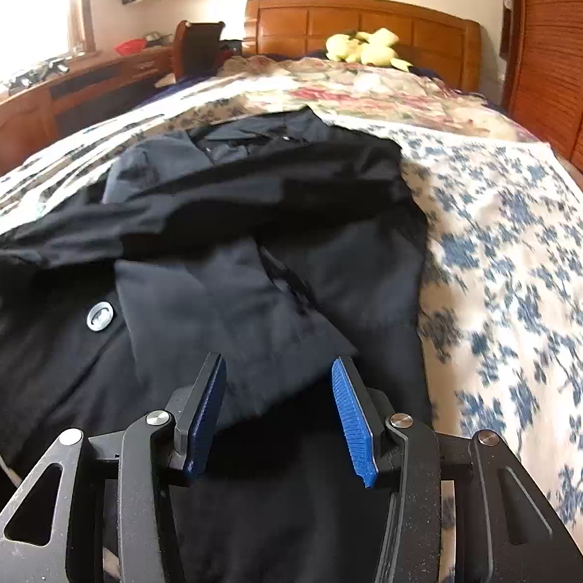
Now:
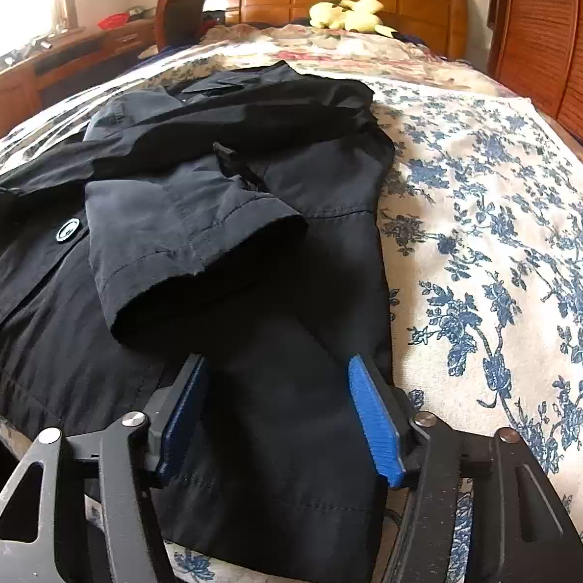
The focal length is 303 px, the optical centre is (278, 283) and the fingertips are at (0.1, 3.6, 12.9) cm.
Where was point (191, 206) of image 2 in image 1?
[242, 324]
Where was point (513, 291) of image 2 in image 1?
[534, 388]
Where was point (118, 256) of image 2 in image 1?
[171, 381]
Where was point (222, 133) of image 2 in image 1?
[261, 213]
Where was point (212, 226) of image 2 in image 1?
[269, 358]
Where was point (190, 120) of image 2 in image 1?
[225, 195]
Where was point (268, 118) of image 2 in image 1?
[306, 196]
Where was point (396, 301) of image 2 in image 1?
[436, 416]
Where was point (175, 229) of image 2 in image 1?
[228, 352]
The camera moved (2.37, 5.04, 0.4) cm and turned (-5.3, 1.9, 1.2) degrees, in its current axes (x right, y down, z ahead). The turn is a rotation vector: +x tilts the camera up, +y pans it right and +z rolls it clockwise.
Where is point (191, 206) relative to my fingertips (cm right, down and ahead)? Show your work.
In image 1: (242, 324)
Lens distortion: small
Corrected for the turn = (242, 324) rotated by (5.3, -1.9, -1.2) degrees = (233, 297)
Parallax in y = 297 - 206 = 91 px
Pixels from centre = 297 - 283 = 14 px
Depth = (focal length * move down - pixels from centre * move ahead) / parallax = (303 * 5.04 - 14 * 0.4) / 91 = (1527.12 - 5.6) / 91 = 1521.52 / 91 = 16.7 cm
Right of the camera: about -5.0 cm
Down from the camera: about -4.5 cm
Offset = (right, down, depth) - fingertips = (-5.0, -4.5, 16.7) - (0.1, 3.6, 12.9) = (-5.1, -8.1, 3.8) cm
Between the fingers? no
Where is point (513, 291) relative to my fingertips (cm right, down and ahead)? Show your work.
In image 1: (534, 388)
Lens distortion: too large to triangulate
Depth: about 15.3 cm
Right of the camera: about 15.2 cm
Down from the camera: about 0.5 cm
Offset = (right, down, depth) - fingertips = (15.2, 0.5, 15.3) - (0.1, 3.6, 12.9) = (15.1, -3.1, 2.4) cm
Between the fingers? no
